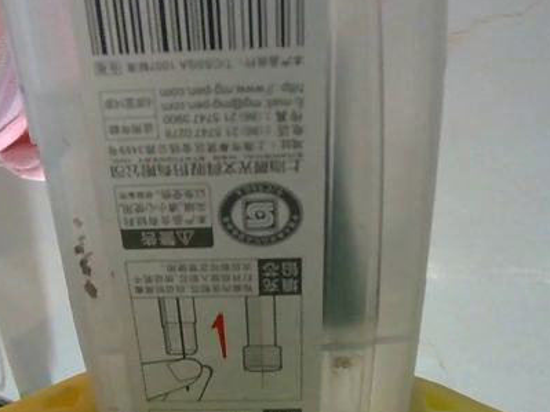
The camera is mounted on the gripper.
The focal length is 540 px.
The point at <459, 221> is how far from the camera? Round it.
19 centimeters
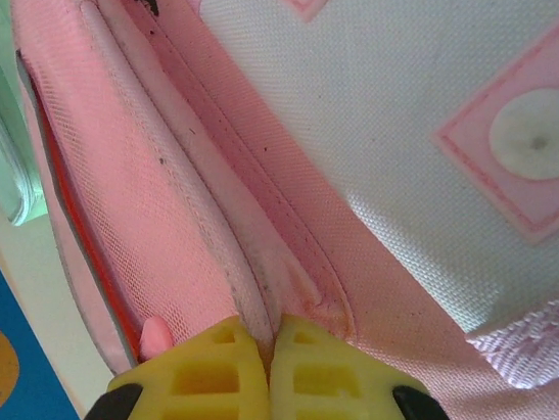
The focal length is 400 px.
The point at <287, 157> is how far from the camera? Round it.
11 centimeters
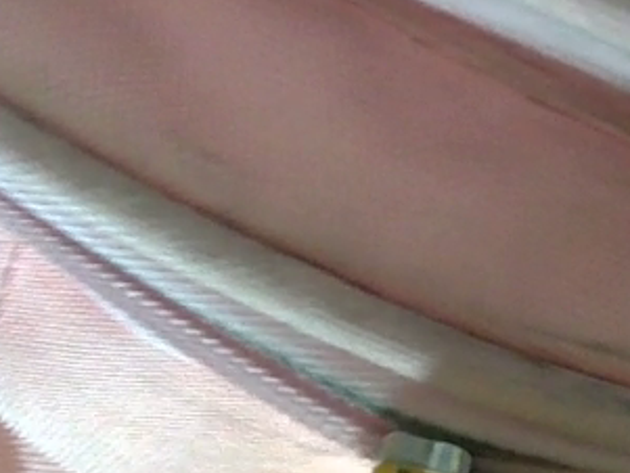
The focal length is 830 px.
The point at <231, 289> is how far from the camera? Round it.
9 centimeters
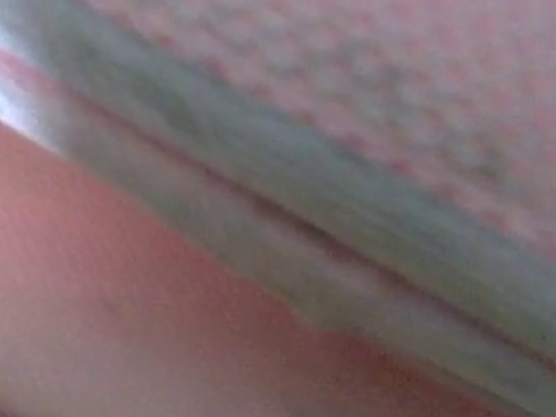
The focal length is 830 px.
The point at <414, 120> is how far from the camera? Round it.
7 centimeters
